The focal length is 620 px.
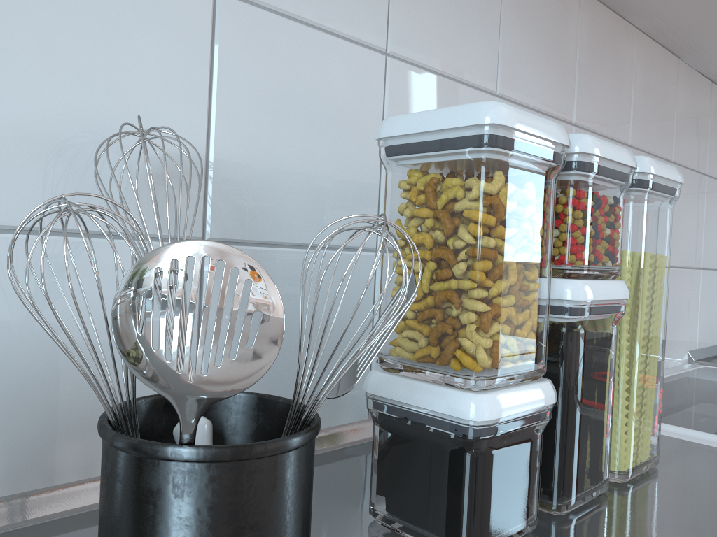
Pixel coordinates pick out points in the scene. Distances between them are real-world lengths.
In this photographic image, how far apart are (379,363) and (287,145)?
0.68ft

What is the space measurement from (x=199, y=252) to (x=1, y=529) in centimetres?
27

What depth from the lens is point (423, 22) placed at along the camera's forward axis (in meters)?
0.62

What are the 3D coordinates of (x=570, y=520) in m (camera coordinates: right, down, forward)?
(0.15, 0.17, 0.42)

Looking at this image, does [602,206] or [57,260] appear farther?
[602,206]

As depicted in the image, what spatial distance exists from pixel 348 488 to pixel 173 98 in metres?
0.31

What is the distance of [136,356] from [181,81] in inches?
11.2

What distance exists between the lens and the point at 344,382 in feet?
0.90

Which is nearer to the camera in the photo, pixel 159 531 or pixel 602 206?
pixel 159 531

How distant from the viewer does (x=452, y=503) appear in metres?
0.35

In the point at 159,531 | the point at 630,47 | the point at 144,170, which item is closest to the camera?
the point at 159,531

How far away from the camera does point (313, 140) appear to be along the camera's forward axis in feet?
1.73

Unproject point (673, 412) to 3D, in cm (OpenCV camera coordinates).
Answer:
(40, 18, 75)

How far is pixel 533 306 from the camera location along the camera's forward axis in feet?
1.24

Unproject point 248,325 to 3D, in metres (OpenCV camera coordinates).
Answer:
(-0.03, 0.02, 0.21)

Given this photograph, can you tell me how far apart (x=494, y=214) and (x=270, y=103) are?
228mm

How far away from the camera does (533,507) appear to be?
0.39m

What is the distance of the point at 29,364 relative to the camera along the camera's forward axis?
379 millimetres

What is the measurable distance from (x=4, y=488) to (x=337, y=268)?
299mm

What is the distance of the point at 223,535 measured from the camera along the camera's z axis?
0.23 meters

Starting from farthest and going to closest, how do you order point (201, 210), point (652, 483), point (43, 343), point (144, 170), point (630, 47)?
point (630, 47)
point (652, 483)
point (201, 210)
point (144, 170)
point (43, 343)

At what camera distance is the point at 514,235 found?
362 mm

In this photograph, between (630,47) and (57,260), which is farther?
(630,47)
